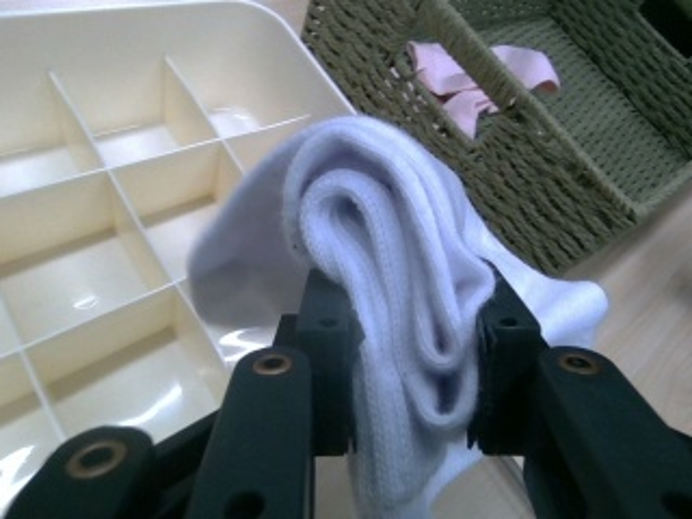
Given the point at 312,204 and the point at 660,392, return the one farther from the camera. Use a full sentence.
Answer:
As for the point at 312,204 and the point at 660,392, the farther away is the point at 660,392.
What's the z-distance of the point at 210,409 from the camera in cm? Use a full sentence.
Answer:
Measured from the camera, the point at 210,409 is 22.2 cm away.
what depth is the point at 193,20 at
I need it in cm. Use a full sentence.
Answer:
The photo places the point at 193,20 at a depth of 25.2 cm.
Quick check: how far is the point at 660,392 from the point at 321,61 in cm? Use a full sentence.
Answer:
As the crow flies, the point at 660,392 to the point at 321,61 is 34.7 cm.
